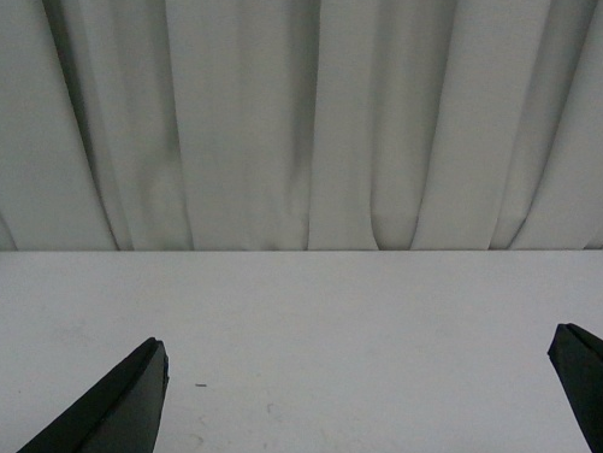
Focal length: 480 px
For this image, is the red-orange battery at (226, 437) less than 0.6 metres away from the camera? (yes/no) No red-orange battery visible.
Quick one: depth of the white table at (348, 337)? 0.438 metres.
